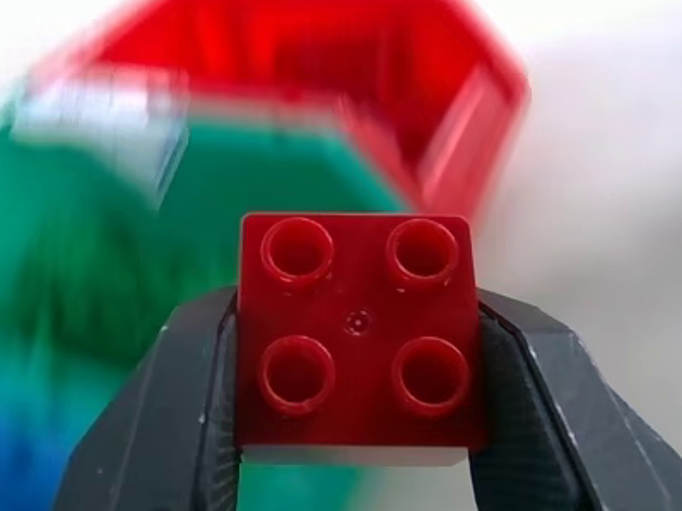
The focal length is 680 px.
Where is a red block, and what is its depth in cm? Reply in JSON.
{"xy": [359, 311], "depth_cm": 8.6}
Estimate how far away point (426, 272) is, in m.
0.089
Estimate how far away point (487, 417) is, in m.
0.080
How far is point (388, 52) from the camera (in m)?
0.305
